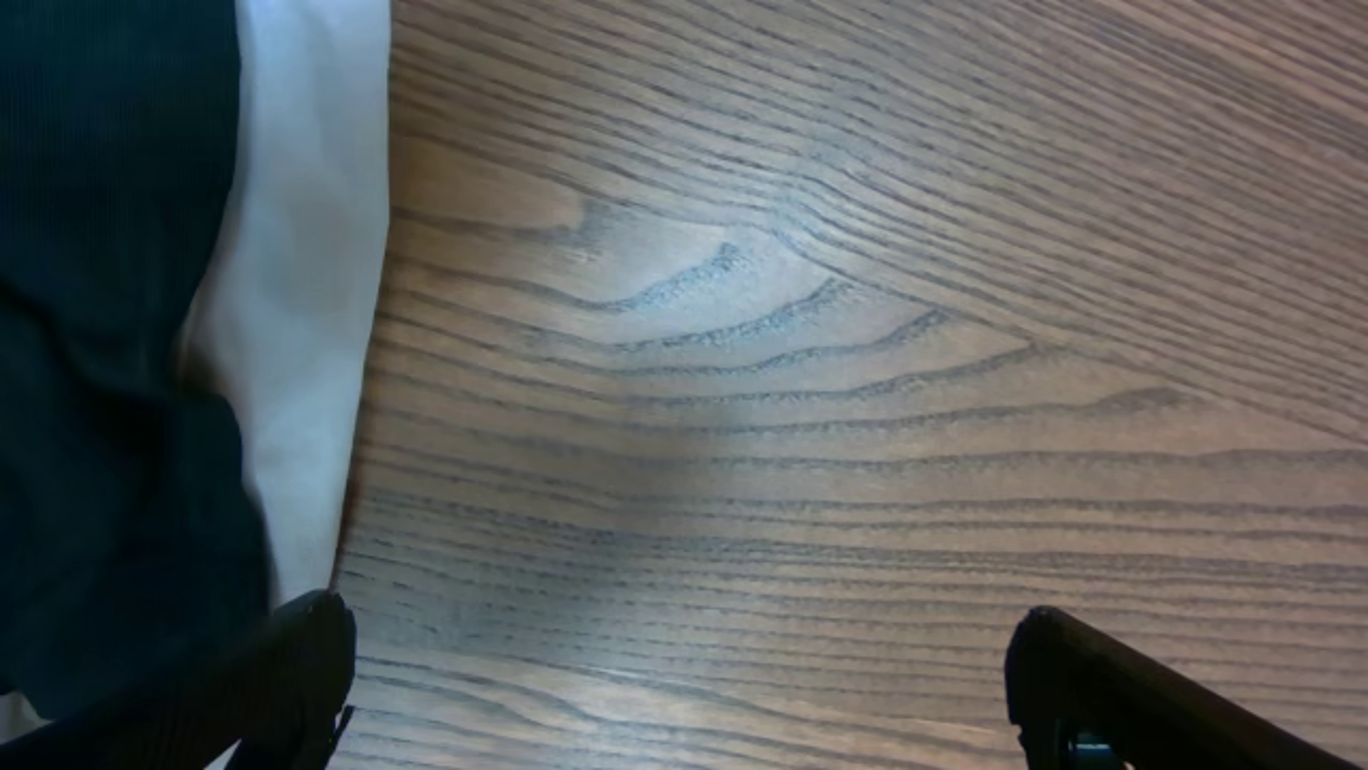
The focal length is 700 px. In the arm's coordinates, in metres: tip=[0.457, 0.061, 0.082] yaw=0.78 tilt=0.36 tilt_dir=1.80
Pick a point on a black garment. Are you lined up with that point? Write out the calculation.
Black garment: at (131, 525)
Going straight down, the gripper lands at: (617, 466)
Offset right in the image ≈ -0.097 m
Offset up in the image ≈ 0.000 m
Image right, in the arm's axes = (cos(yaw), sin(yaw)) = (cos(0.78), sin(0.78)) = (0.711, 0.703)
Image up, in the arm's axes = (-sin(yaw), cos(yaw)) = (-0.703, 0.711)
Move = offset right × image right + offset up × image up = -0.097 × (0.711, 0.703) + 0.000 × (-0.703, 0.711) = (-0.069, -0.068) m
Target = tip + move = (0.457, 0.061) + (-0.069, -0.068) = (0.388, -0.007) m
Distance to move = √((-0.069)² + (-0.068)²) = 0.097 m
Lined up (within 0.02 m)? 0.097 ≥ 0.02, so no
